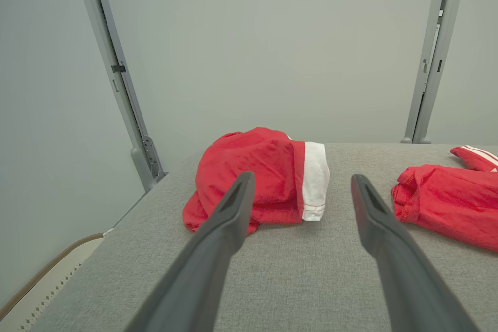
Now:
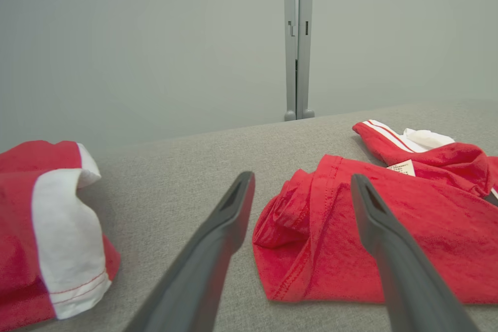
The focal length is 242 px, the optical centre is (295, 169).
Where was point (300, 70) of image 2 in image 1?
[425, 102]
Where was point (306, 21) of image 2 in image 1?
[440, 60]
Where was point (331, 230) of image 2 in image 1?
[476, 214]
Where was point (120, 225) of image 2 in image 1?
hidden
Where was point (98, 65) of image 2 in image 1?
[268, 84]
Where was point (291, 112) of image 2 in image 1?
[408, 138]
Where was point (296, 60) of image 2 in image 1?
[423, 93]
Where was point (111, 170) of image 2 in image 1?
hidden
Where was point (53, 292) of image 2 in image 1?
[306, 204]
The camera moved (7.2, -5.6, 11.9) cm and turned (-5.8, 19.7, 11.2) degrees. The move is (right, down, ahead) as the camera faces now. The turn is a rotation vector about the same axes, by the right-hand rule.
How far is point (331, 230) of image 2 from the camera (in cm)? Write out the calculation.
Same point in image 1: (476, 214)
Lens distortion: small
Corrected for the turn = (476, 214) rotated by (5.8, -19.7, -11.2) degrees = (371, 161)
Disparity in y = 161 − 230 = -69 px
Pixels from centre = 161 − 169 = -8 px
Depth = (focal length × move down − pixels from centre × move ahead) ÷ disparity = (242 × (-5.6) − (-8) × 11.9) ÷ (-69) = (-1355.2 − (-95.2)) ÷ (-69) = -1260 ÷ (-69) = 18.3 cm
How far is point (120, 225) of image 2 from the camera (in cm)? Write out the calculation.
Same point in image 1: hidden, so can't triangulate
Depth ≈ 22.8 cm
